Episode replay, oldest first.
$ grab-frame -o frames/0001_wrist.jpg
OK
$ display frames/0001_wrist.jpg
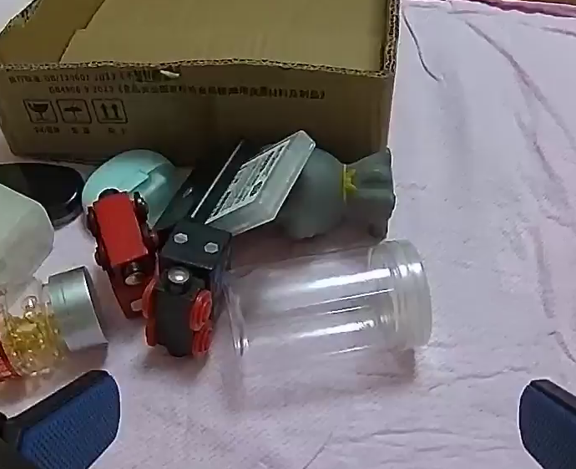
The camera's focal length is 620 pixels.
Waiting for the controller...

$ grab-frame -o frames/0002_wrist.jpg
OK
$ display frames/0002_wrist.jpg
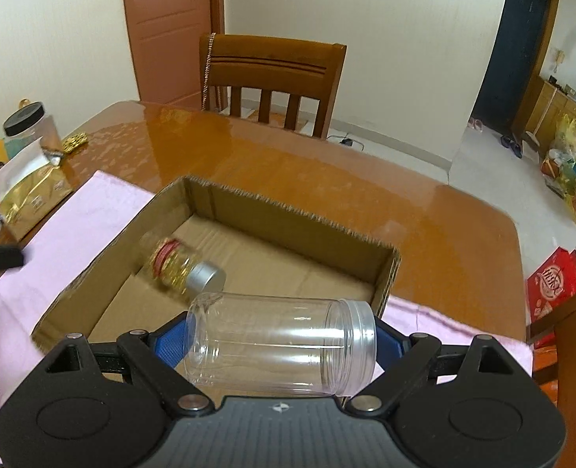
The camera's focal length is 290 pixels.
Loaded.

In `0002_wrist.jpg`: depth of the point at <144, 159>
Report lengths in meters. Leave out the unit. 0.463
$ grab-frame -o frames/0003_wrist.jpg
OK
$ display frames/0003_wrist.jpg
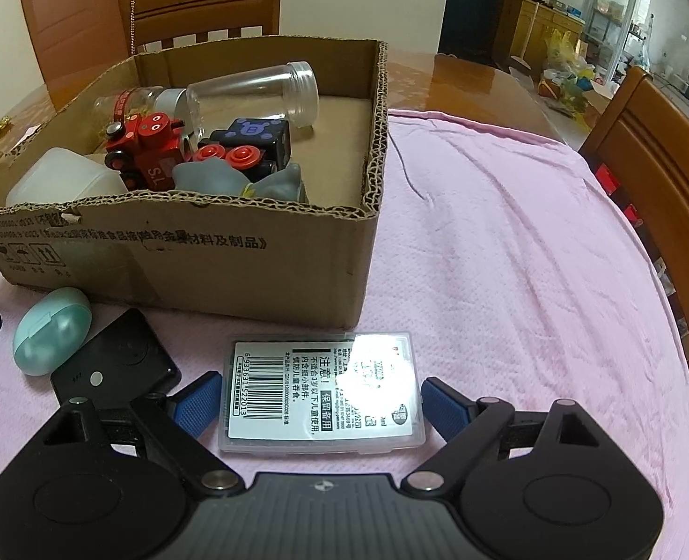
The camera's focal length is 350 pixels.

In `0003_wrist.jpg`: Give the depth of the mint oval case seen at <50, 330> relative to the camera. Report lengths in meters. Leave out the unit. 0.131
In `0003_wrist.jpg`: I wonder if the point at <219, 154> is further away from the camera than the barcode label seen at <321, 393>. yes
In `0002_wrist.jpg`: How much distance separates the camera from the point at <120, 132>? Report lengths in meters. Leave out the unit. 0.527
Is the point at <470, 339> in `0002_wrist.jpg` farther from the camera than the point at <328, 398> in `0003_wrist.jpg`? yes
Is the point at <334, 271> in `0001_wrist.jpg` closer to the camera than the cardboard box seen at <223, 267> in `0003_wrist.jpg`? no
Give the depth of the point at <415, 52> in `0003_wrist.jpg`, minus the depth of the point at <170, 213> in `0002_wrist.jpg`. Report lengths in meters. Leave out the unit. 0.146
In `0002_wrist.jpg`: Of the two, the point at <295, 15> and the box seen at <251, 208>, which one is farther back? point at <295, 15>
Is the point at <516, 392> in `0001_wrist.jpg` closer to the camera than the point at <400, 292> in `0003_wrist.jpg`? no
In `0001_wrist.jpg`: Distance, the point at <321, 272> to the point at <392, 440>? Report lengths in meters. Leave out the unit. 0.096
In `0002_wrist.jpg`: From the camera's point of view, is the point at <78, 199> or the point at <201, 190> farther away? point at <78, 199>
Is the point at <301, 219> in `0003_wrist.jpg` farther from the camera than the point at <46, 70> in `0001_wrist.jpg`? no
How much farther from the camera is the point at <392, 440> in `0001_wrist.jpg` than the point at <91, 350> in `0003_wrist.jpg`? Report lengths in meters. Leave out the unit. 0.133
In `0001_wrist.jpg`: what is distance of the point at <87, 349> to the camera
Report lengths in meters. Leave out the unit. 0.309
